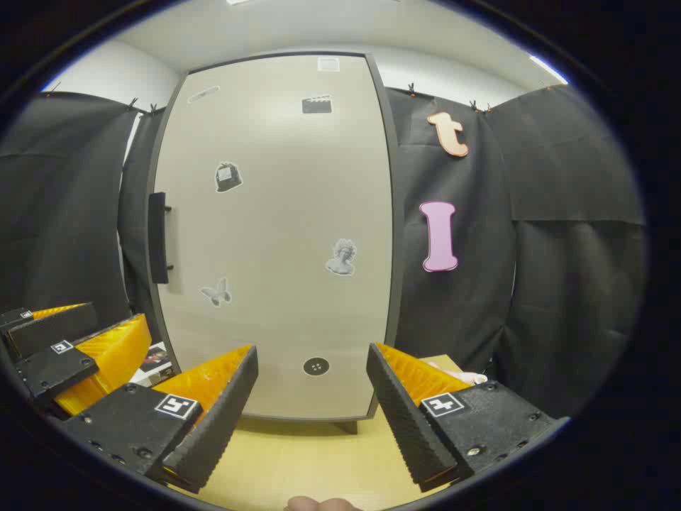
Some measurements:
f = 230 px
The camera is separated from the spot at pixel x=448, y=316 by 86.8 centimeters.
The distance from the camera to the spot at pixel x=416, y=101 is 84.4 centimeters.
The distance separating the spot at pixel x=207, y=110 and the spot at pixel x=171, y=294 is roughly 35.1 centimeters.
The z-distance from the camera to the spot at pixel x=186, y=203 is 26.8 centimeters.
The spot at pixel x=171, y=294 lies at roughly 27.3 centimeters from the camera.
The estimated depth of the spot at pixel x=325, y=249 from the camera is 28.9 centimeters.
